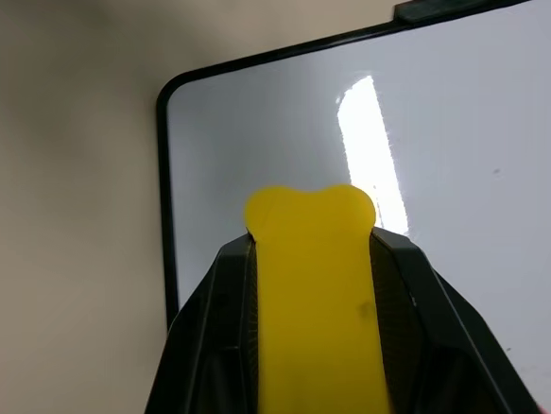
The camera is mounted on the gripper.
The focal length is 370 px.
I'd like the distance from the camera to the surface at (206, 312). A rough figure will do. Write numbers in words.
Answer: seven centimetres
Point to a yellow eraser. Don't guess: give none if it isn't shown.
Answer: (315, 306)
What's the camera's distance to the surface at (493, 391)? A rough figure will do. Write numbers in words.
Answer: six centimetres
